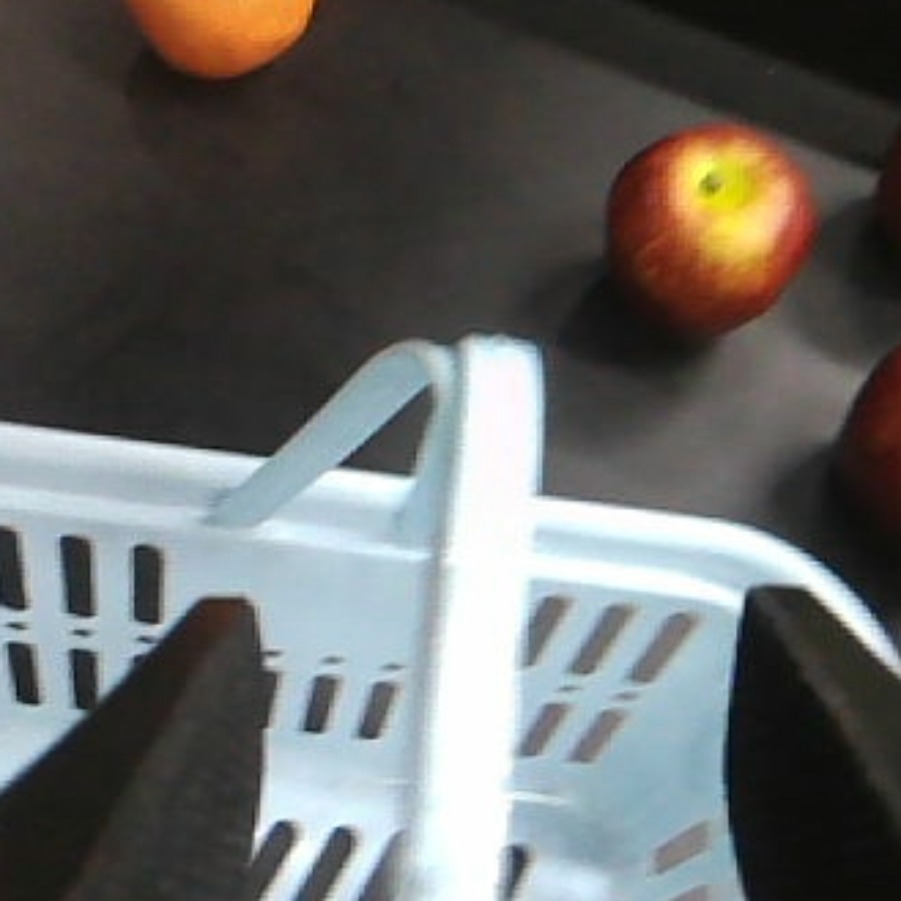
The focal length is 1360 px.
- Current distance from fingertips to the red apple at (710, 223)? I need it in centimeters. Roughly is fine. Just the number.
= 39
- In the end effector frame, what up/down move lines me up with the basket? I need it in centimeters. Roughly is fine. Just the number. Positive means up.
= -23
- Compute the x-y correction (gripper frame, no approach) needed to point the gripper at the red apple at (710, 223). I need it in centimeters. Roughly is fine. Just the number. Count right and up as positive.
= (8, -7)
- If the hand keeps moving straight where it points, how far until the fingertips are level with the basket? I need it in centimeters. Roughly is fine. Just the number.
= 24
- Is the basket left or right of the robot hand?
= right
